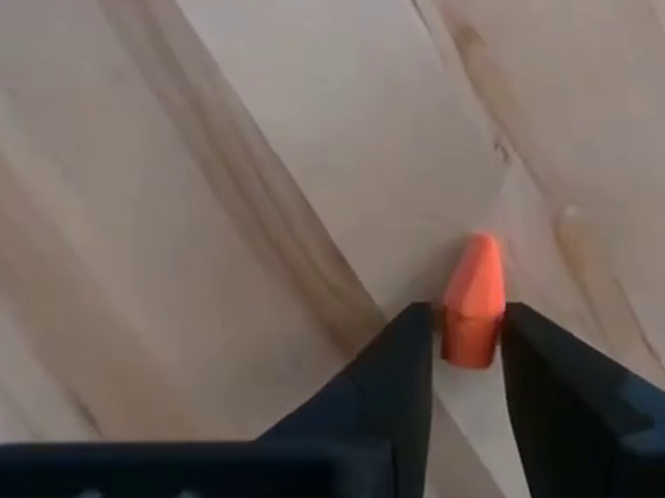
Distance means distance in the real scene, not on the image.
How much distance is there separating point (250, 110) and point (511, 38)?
0.049 m

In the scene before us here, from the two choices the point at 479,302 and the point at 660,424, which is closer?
the point at 660,424

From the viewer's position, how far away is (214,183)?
10.7cm

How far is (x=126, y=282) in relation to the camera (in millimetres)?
114

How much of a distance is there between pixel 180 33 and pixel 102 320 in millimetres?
57

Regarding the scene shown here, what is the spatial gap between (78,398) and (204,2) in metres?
0.082

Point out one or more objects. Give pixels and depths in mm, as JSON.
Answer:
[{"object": "tiny orange pointed eraser", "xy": [472, 292], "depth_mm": 96}]

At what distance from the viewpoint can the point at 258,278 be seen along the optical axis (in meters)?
0.110

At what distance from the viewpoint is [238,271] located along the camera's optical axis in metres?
0.110

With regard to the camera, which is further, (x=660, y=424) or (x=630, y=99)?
(x=630, y=99)

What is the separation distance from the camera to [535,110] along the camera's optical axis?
0.096 m

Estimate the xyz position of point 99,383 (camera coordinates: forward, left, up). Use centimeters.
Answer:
(12.0, 4.6, -2.7)

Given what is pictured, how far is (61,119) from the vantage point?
0.108 meters

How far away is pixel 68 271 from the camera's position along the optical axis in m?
0.115

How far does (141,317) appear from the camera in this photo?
0.115 metres

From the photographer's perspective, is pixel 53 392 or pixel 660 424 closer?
pixel 660 424

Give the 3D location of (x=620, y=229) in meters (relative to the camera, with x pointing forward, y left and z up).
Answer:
(0.099, -0.055, 0.004)

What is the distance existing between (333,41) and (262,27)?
0.042ft
